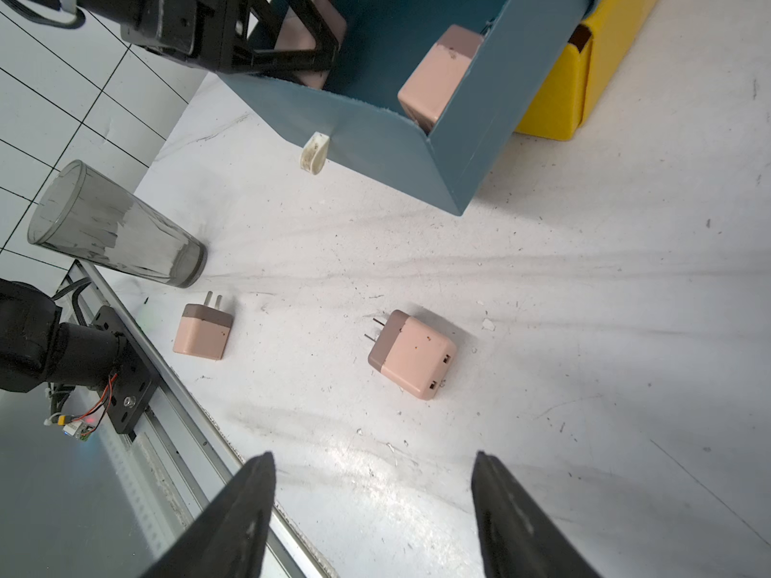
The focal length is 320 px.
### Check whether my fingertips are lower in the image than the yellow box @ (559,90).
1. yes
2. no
1

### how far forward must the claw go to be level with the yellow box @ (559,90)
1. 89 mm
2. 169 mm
2

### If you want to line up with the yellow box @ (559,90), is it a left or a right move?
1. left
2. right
2

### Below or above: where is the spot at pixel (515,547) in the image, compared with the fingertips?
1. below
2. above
1

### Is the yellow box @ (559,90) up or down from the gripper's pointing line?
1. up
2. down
1

